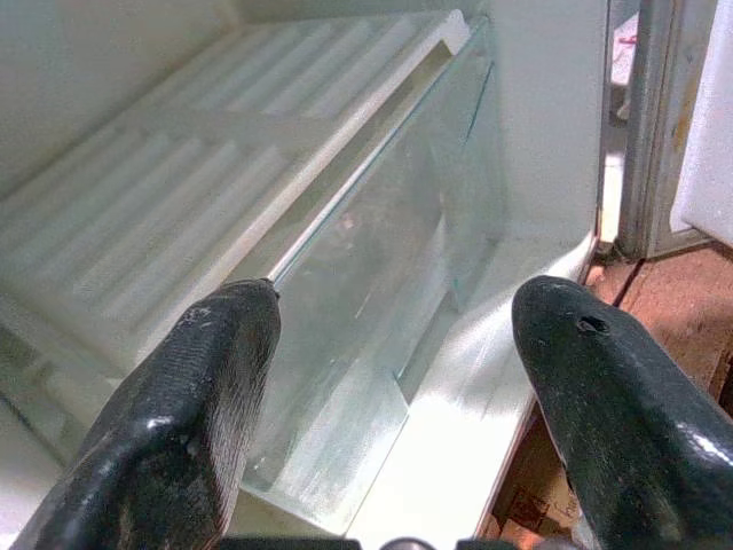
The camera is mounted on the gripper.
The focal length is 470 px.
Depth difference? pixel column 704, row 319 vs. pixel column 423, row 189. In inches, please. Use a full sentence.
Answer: The depth offset of pixel column 704, row 319 relative to pixel column 423, row 189 is 4.0 inches.
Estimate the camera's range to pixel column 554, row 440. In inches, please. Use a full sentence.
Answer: The range from the camera to pixel column 554, row 440 is 3.4 inches.
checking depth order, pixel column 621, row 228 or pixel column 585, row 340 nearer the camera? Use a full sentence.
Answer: Comparing pixel column 621, row 228 with pixel column 585, row 340, the nearer to the camera is pixel column 585, row 340.
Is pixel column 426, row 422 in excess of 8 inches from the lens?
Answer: yes
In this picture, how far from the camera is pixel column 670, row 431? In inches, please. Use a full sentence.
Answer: The estimated depth of pixel column 670, row 431 from the camera is 2.3 inches.
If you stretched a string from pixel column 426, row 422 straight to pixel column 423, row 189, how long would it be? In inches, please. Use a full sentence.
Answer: From pixel column 426, row 422 to pixel column 423, row 189 it is 6.9 inches.
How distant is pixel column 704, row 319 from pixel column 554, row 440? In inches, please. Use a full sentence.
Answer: The real-world distance between pixel column 554, row 440 and pixel column 704, row 319 is approximately 16.7 inches.
